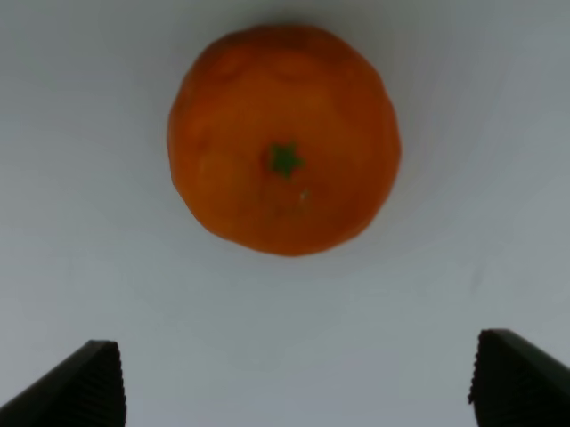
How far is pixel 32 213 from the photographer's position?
9.44 inches

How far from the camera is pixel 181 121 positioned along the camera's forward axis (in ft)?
0.524

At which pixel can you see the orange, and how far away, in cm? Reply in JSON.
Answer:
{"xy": [282, 140], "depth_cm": 15.3}

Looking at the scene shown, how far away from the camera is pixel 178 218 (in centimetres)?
23.4

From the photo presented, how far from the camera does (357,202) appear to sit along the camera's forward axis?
162 mm

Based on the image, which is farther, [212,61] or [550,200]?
[550,200]

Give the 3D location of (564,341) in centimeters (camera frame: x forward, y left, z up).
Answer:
(23.0, -11.8, -5.5)

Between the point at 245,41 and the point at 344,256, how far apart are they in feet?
0.354

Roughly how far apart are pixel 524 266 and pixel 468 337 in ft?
0.126

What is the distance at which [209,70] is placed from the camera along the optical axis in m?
0.154

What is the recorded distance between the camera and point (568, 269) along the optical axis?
0.732 feet

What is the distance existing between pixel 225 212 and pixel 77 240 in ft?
0.343

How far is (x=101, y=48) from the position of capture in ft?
0.722

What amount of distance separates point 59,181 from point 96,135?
0.088ft

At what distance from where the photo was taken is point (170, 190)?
0.232m

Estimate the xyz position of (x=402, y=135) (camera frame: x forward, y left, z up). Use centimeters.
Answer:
(21.8, -4.8, 3.0)

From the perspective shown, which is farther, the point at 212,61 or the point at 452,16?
the point at 452,16
